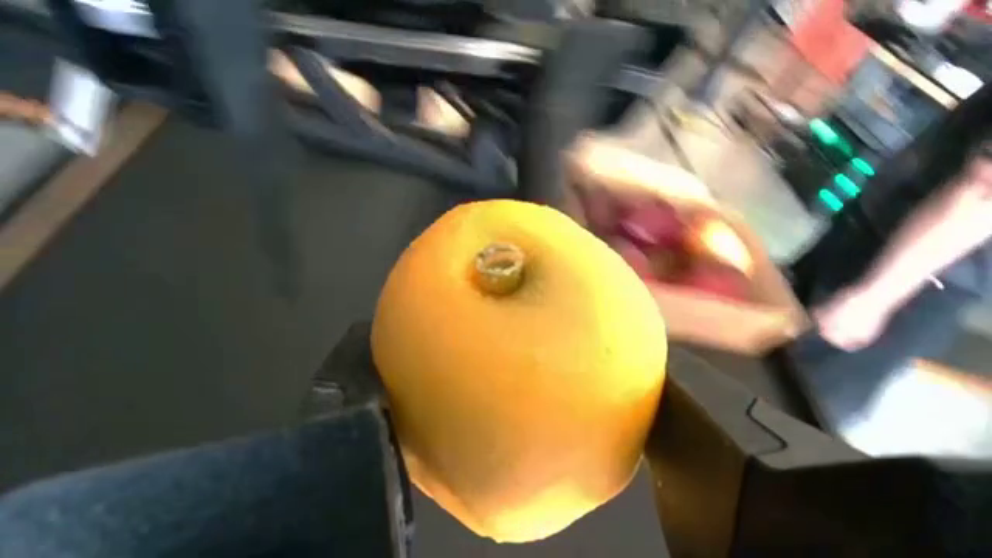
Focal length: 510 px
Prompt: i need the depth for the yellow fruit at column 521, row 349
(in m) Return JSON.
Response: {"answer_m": 0.08}

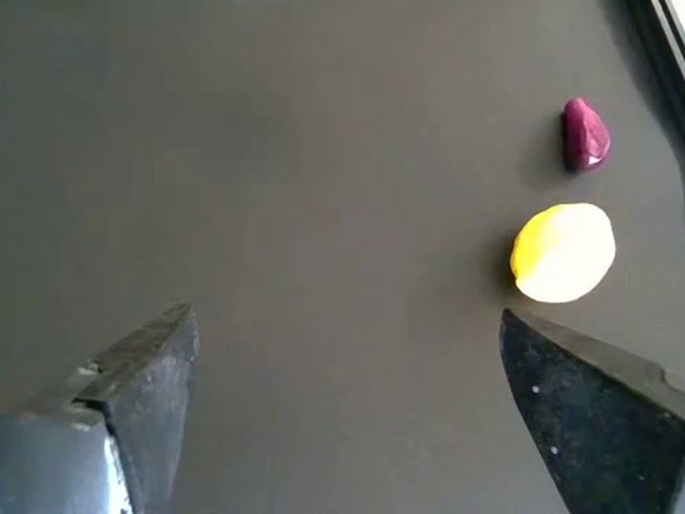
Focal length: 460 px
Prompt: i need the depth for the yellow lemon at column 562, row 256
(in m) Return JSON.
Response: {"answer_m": 0.26}

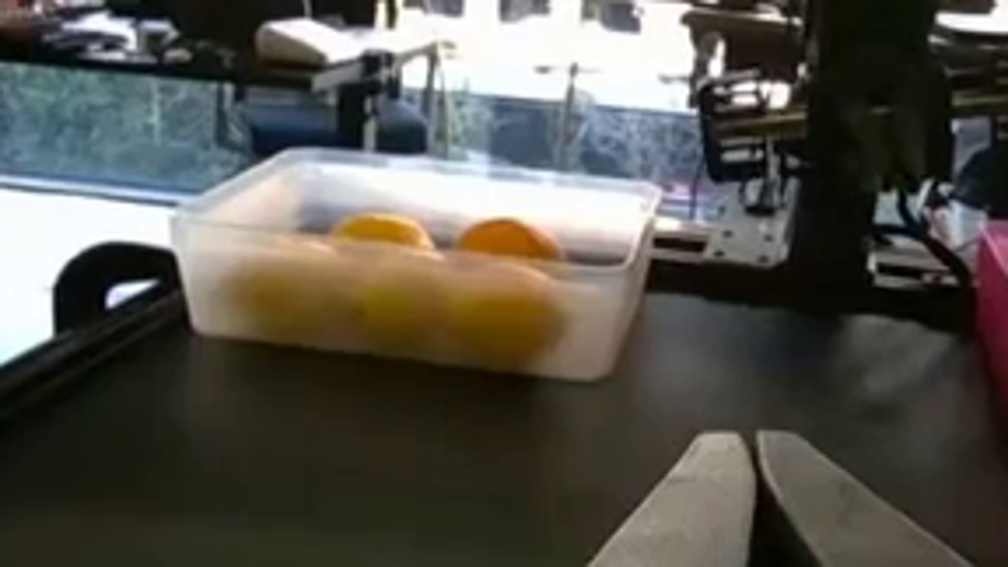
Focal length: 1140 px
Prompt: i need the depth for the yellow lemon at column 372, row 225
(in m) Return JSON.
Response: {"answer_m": 0.66}

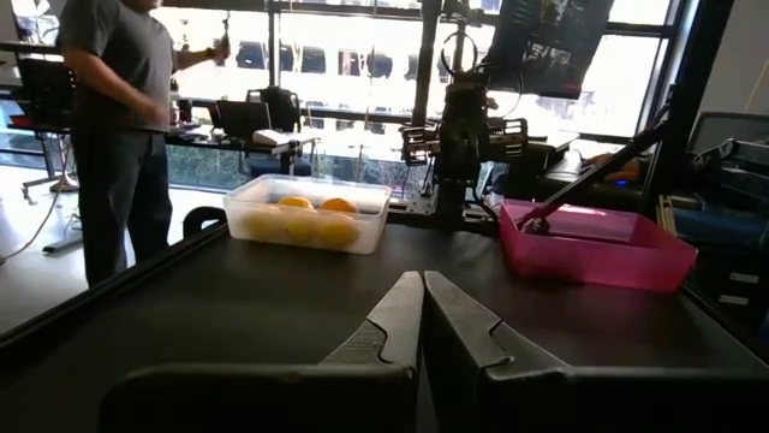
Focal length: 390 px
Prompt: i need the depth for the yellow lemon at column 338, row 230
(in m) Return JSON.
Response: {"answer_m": 0.60}

